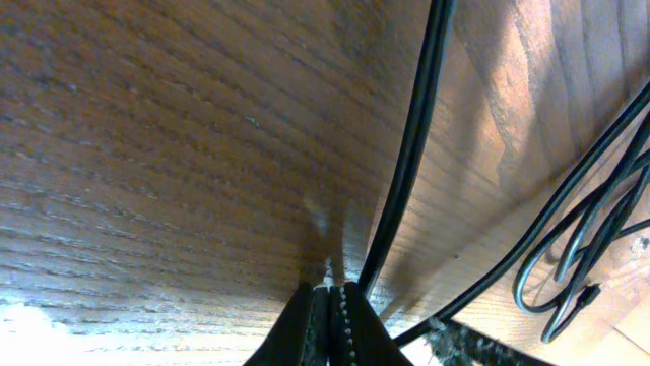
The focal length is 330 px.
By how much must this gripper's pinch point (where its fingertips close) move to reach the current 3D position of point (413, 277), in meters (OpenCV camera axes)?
(0.034, 0.002, 0.030)

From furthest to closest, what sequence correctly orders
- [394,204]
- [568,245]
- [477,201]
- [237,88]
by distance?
[568,245], [477,201], [394,204], [237,88]

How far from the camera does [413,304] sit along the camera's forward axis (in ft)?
0.46

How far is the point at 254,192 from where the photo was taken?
0.07 meters

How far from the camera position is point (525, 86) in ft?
0.32

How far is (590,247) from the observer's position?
21.4 cm

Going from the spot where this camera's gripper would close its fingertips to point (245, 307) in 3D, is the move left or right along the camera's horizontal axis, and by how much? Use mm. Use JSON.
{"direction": "left", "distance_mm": 21}

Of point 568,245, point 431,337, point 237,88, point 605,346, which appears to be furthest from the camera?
point 605,346

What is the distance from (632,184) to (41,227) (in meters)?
0.27

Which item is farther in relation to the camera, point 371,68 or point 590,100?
point 590,100

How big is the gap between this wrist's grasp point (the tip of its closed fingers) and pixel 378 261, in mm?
20

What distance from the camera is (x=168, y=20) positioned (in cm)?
4.7

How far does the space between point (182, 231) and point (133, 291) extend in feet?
0.06

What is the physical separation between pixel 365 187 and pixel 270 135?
0.03 m

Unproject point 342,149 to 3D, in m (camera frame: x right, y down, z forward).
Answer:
(0.003, -0.008, 0.075)

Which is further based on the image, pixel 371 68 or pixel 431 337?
pixel 431 337

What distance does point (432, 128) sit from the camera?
8.7 centimetres

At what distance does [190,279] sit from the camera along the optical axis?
0.07 metres

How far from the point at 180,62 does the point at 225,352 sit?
7.9cm

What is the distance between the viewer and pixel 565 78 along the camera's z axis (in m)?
0.11

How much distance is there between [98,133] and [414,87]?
6.3 cm

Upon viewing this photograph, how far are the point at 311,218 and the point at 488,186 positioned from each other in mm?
71

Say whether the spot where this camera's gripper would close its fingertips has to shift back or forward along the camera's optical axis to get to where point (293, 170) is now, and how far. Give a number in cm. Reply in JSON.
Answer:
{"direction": "back", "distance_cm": 2.4}

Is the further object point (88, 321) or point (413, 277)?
point (413, 277)

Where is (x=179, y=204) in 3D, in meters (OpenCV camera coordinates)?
(-0.028, 0.004, 0.063)

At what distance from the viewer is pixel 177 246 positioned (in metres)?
0.07

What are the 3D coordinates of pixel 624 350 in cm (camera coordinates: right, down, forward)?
(61.4, 34.6, 67.8)
